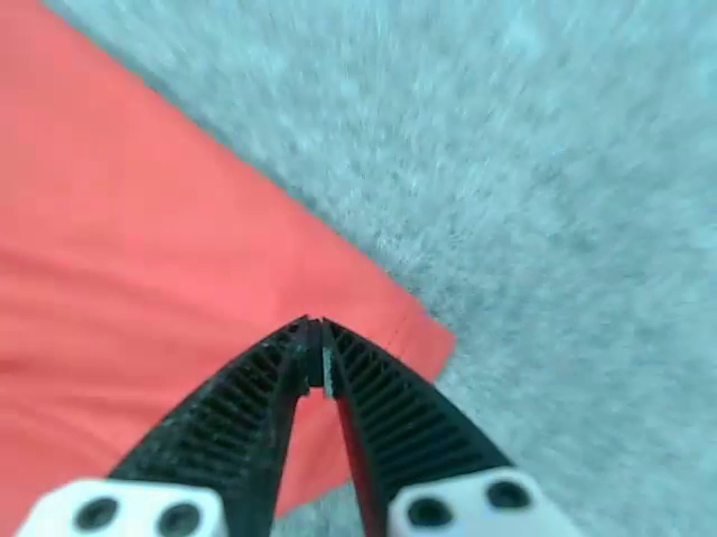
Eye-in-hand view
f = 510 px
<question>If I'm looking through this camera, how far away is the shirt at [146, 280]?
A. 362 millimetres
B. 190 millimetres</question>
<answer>B. 190 millimetres</answer>
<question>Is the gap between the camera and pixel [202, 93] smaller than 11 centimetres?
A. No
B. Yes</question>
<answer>A. No</answer>
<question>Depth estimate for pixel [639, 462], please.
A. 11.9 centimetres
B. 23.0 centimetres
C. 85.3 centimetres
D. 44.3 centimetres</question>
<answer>B. 23.0 centimetres</answer>
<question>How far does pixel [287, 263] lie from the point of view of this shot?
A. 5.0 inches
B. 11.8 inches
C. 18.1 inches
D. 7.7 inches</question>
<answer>D. 7.7 inches</answer>
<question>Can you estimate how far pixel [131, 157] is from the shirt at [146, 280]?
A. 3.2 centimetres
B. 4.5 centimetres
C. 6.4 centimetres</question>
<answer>B. 4.5 centimetres</answer>
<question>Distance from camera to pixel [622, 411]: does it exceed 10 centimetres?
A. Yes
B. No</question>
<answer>A. Yes</answer>
